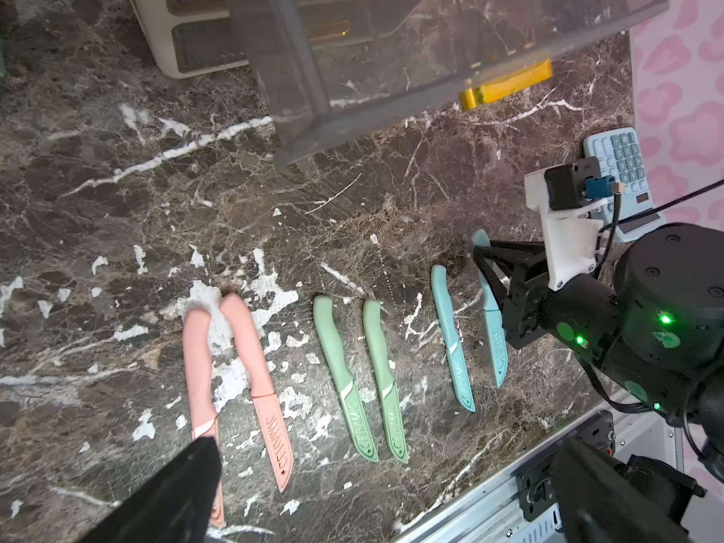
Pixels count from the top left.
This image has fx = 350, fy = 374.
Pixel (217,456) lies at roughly 10.0 cm from the camera.
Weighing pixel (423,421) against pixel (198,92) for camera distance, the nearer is pixel (198,92).
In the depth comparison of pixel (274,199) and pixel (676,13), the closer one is pixel (274,199).
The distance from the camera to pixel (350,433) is 34.6 cm.
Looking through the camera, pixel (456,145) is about 37.3 cm away.
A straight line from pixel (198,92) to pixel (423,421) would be 36.2 cm long.
